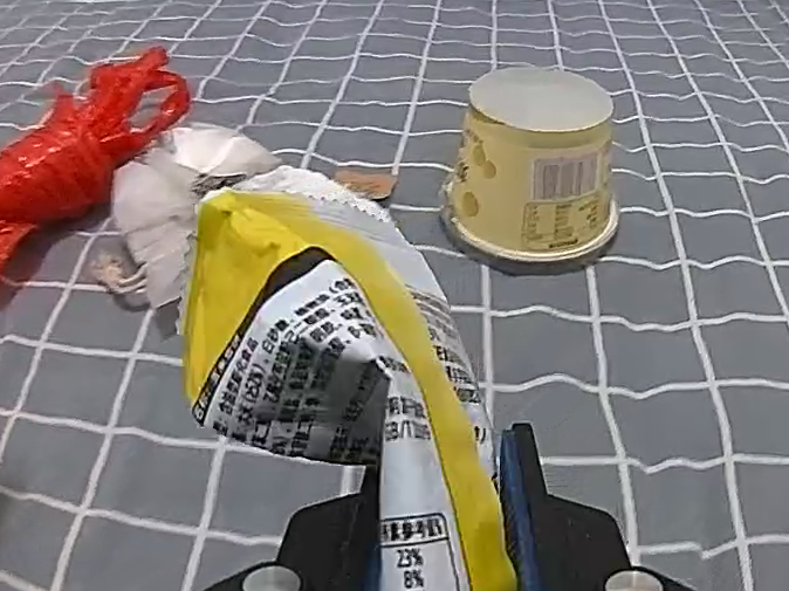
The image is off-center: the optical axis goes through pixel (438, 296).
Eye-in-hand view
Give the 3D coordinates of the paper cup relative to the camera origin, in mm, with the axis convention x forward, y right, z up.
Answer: 305, 35, 40
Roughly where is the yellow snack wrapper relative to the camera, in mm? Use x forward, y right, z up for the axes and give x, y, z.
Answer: 87, -8, -26
